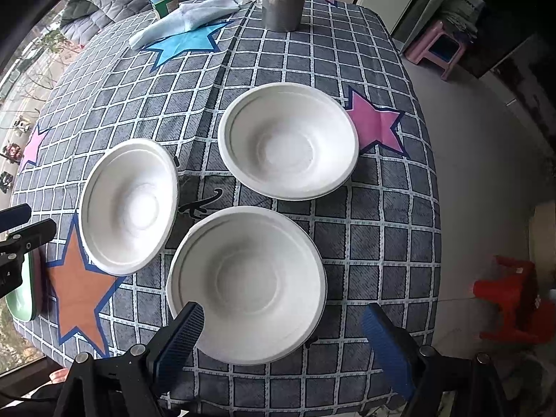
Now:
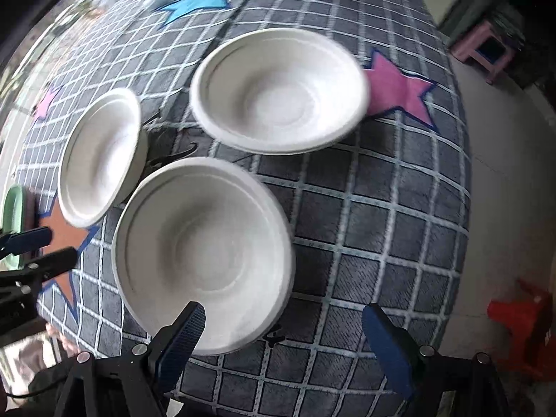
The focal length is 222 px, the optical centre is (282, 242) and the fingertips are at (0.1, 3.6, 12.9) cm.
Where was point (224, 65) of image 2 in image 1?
[239, 118]
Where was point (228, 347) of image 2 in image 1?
[274, 356]
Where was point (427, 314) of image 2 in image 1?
[419, 298]
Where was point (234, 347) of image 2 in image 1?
[279, 356]
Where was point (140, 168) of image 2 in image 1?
[175, 215]
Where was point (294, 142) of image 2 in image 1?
[311, 190]
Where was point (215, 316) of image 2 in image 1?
[259, 331]
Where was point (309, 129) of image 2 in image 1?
[315, 173]
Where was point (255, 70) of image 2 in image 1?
[262, 121]
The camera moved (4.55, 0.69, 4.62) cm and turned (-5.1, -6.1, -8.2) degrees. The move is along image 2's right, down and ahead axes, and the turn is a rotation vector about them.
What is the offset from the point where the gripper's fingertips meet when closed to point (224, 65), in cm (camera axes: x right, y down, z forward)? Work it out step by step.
Same point in image 1: (239, 118)
Lens distortion: too large to triangulate
Depth by eye ≈ 13.7 cm
Right of the camera ≈ -4.9 cm
Down from the camera ≈ -14.9 cm
From the fingertips = (right, down, depth) - fingertips = (-4.9, -14.9, 13.7) - (0.1, 3.6, 12.9) = (-5.0, -18.5, 0.8) cm
Between the fingers? no
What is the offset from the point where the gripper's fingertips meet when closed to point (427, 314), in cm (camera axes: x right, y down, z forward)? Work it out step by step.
Same point in image 1: (419, 298)
Lens distortion: too large to triangulate
Depth by eye ≈ 16.9 cm
Right of the camera ≈ 13.7 cm
Down from the camera ≈ 6.7 cm
From the fingertips = (right, down, depth) - fingertips = (13.7, 6.7, 16.9) - (0.1, 3.6, 12.9) = (13.6, 3.1, 4.0) cm
Between the fingers? no
